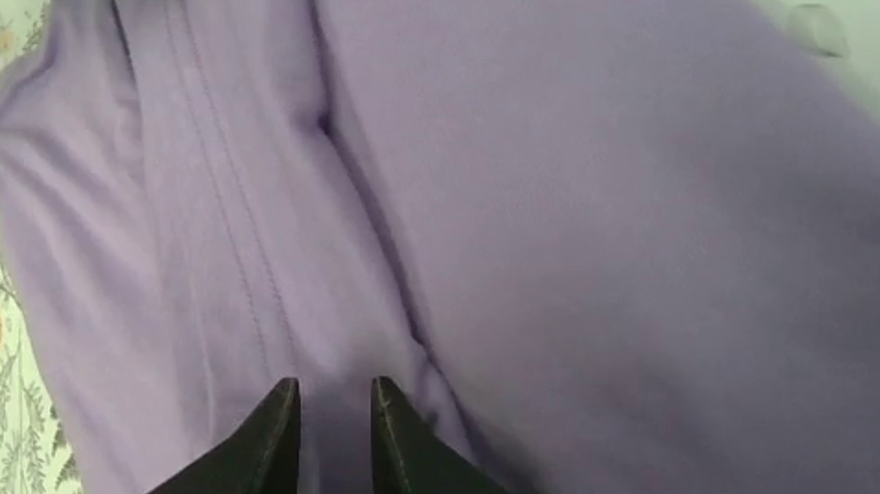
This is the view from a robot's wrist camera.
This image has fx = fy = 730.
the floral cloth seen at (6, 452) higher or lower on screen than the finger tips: Lower.
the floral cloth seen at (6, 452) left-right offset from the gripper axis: 14.8 centimeters to the left.
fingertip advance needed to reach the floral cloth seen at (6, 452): 7.1 centimeters.
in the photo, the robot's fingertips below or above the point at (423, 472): Above.
